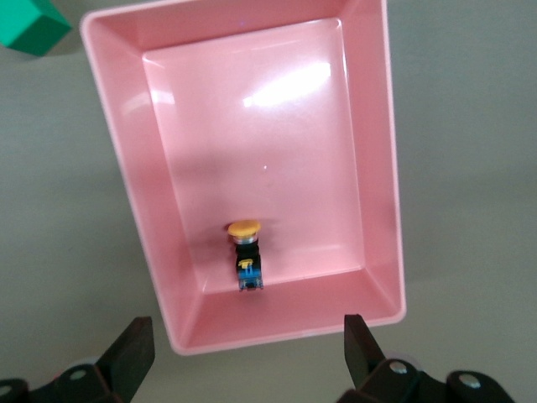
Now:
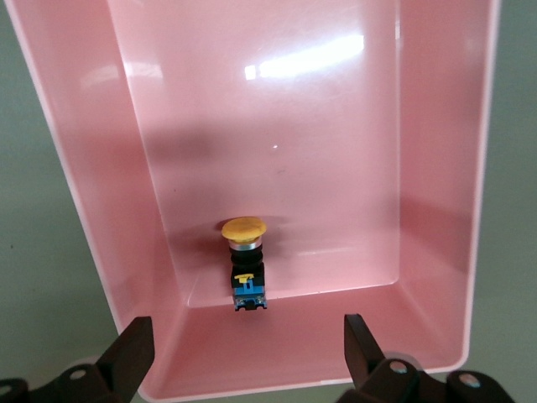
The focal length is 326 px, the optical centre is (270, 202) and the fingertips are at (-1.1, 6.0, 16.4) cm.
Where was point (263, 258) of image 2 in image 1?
[259, 251]
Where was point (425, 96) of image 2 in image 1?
[365, 125]
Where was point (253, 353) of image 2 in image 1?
[254, 319]
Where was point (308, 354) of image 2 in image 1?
[294, 317]
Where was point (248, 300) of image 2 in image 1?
[249, 282]
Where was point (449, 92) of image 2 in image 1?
[375, 123]
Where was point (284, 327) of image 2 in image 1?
[276, 302]
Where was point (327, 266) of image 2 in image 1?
[309, 257]
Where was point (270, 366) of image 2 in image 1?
[266, 326]
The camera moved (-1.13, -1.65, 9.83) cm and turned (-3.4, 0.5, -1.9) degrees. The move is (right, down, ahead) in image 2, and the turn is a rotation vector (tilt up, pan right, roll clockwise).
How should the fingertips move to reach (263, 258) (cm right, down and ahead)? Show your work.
In image 1: (259, 251)
Lens distortion: small
Corrected for the turn = (259, 251) rotated by (3.4, -0.5, 1.9) degrees = (255, 231)
Shift in y = 231 - 258 = -27 px
Pixels from centre = 231 - 202 = 29 px
Depth = (focal length · move down - pixels from centre · move ahead) / shift = (326 · (-1.65) - 29 · 9.83) / (-27) = (-537.9 - 285.07) / (-27) = -822.97 / (-27) = 30.5 cm
Right of the camera = (x - centre x) · depth / focal length = (263 - 270) · 30.5 / 326 = -0.7 cm
Down from the camera = (y - centre y) · depth / focal length = (258 - 202) · 30.5 / 326 = 5.2 cm
From the fingertips = (right, down, depth) - fingertips = (-0.7, 5.2, 30.5) - (-1.1, 6.0, 16.4) = (0.4, -0.8, 14.1) cm
If I closed now, would that point be between the fingertips? no
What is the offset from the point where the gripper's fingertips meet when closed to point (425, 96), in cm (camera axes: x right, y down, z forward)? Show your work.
In image 1: (365, 125)
Lens distortion: small
Corrected for the turn = (365, 125) rotated by (3.4, -0.5, 1.9) degrees = (366, 108)
Shift in x = 366 - 425 = -59 px
Pixels from centre = 366 - 270 = 96 px
Depth = (focal length · move right - pixels from centre · move ahead) / shift = (326 · (-1.13) - 96 · 9.83) / (-59) = (-368.38 - 943.68) / (-59) = -1312.06 / (-59) = 22.2 cm
Right of the camera ≈ 10.7 cm
Down from the camera ≈ -7.3 cm
From the fingertips = (right, down, depth) - fingertips = (10.7, -7.3, 22.2) - (-1.1, 6.0, 16.4) = (11.8, -13.3, 5.8) cm
If I closed now, would that point be between the fingertips? no
